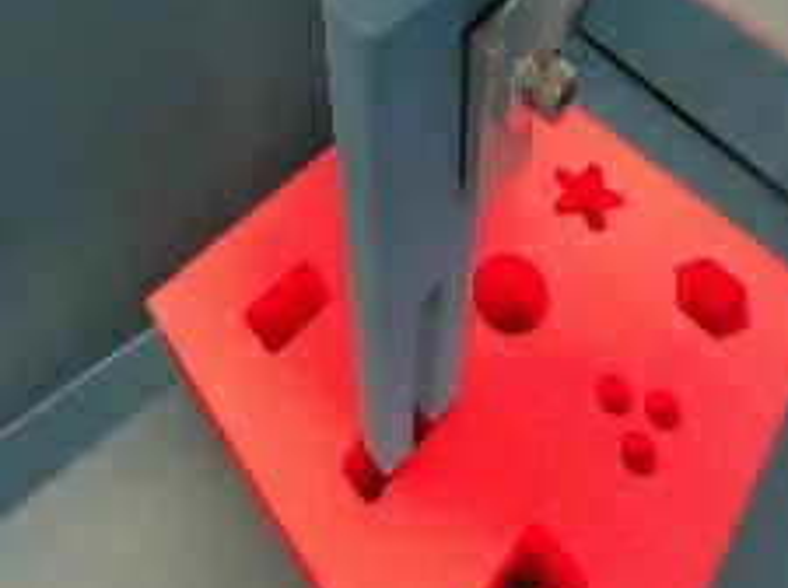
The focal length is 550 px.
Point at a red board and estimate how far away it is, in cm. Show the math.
Position in the image: (632, 379)
Edge pixels: (308, 572), (729, 224)
Apparent size = √((729 − 308)² + (572 − 224)²) = 546 px
Physical size ≈ 23.2 cm
Depth = focal length × physical size / apparent size = 550 × 23.2 / 546 = 23.4 cm
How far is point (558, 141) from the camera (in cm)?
30.6
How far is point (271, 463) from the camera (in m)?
0.210
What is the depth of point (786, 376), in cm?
23.6
